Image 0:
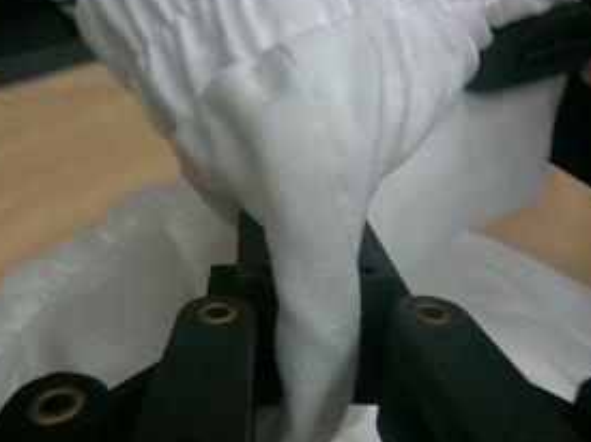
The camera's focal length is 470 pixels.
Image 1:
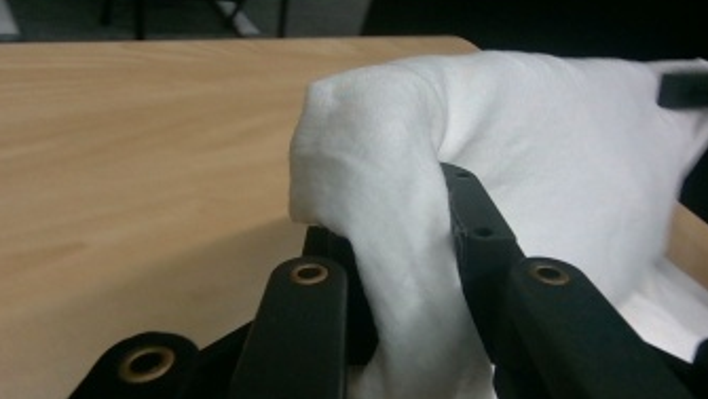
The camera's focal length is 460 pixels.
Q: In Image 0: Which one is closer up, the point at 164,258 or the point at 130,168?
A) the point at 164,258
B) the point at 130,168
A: A
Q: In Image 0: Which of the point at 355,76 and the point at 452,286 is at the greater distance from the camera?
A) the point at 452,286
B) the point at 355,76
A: A
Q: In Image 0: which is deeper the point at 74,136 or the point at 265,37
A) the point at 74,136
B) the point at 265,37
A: A
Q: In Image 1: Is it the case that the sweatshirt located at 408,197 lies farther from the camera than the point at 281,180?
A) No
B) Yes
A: A
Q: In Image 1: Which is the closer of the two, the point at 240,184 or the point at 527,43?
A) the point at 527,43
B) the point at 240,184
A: B
